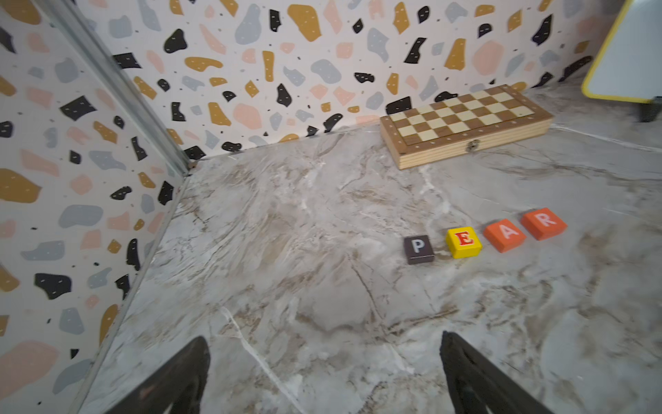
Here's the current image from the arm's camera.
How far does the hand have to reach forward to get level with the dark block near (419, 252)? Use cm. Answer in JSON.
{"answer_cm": 17}
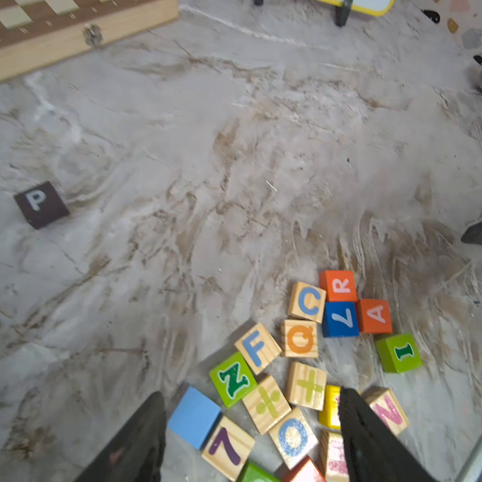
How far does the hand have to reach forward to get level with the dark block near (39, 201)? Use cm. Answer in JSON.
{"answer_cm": 16}
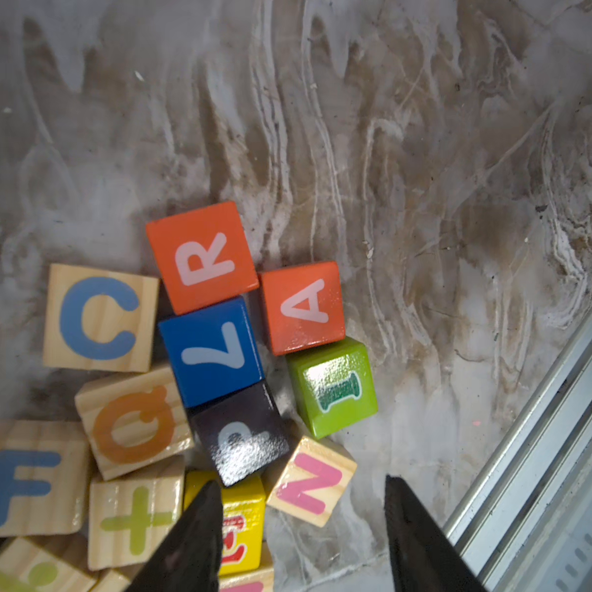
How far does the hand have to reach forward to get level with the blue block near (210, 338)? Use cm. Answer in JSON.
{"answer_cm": 4}
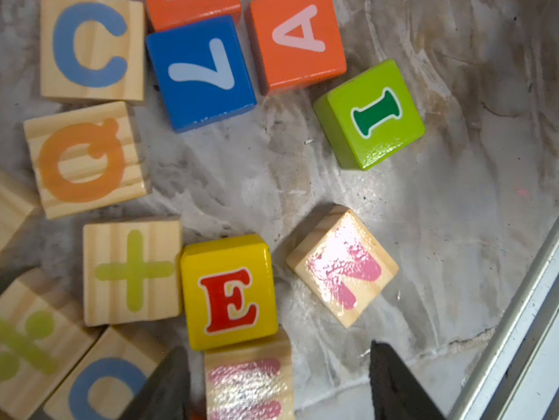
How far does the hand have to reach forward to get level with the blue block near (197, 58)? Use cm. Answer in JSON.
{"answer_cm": 6}
